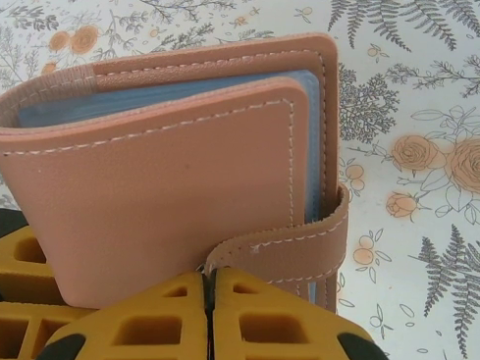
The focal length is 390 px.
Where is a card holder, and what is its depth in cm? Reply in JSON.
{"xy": [133, 197], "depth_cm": 7.8}
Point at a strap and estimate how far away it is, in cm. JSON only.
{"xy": [293, 258], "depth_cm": 9.2}
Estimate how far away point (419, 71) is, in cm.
29.5
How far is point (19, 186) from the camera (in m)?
0.075
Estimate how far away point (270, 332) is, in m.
0.072
